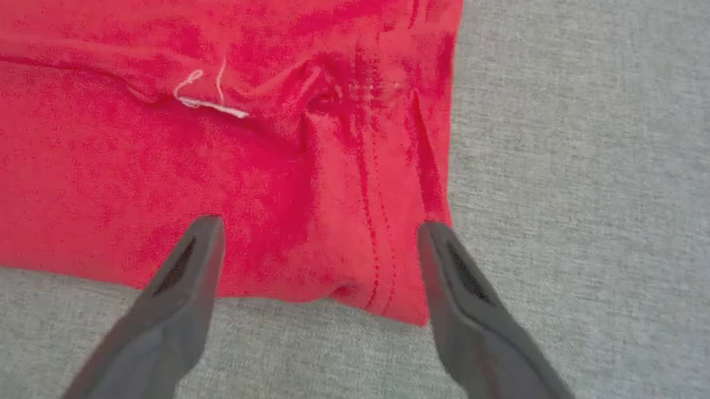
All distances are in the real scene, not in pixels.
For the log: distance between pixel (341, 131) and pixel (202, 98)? 4.6 cm
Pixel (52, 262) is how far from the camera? 14.7 cm
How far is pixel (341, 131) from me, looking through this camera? 15.6 cm
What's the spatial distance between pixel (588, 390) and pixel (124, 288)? 14.1 cm
